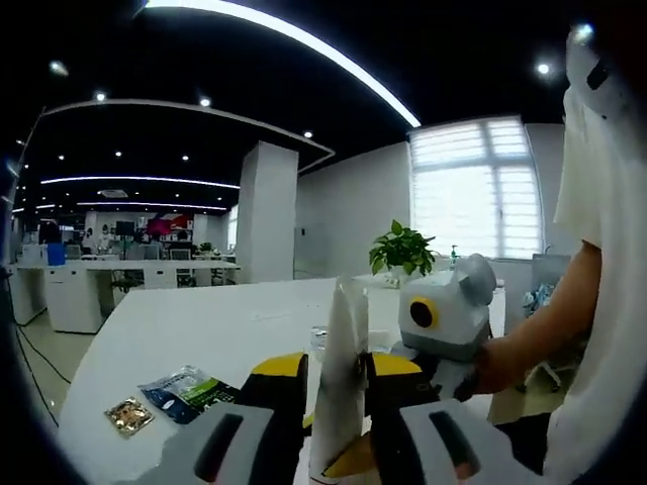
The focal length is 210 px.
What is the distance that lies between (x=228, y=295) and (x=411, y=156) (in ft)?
9.106

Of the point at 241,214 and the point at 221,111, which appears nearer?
the point at 221,111

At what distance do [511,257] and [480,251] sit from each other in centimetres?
37.9

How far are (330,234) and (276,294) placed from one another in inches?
105.95

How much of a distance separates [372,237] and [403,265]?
193.0 cm

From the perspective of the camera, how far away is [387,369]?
8.7 centimetres

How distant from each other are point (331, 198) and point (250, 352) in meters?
3.402

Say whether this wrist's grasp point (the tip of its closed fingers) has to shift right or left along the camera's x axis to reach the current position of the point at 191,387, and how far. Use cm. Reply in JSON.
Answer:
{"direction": "left", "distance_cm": 19.4}

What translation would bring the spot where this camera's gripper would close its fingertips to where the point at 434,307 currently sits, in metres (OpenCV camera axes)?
(0.076, -0.012, 0.015)

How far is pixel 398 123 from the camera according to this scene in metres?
2.464

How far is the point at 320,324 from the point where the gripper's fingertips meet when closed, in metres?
0.450

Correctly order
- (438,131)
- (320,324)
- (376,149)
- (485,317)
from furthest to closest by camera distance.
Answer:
(376,149)
(438,131)
(320,324)
(485,317)

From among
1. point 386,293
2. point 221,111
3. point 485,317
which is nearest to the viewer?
point 485,317

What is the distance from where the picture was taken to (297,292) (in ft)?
3.156

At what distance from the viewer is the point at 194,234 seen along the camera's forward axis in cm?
454.4

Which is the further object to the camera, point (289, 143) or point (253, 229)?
point (289, 143)

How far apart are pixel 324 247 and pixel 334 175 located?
126.9 centimetres

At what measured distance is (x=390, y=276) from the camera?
1144 millimetres

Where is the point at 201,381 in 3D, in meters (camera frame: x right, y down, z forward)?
(-0.193, 0.186, 0.230)

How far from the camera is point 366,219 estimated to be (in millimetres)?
3041

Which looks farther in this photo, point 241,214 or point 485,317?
point 241,214

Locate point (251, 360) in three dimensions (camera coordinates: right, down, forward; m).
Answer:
(-0.145, 0.188, 0.329)

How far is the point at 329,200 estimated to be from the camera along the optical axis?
11.764 feet

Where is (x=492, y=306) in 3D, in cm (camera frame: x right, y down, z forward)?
(63.6, 20.5, 65.4)

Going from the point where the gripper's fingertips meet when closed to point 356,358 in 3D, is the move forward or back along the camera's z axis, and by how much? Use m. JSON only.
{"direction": "back", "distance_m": 0.022}

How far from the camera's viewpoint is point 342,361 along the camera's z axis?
0.099 meters

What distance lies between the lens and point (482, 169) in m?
1.882
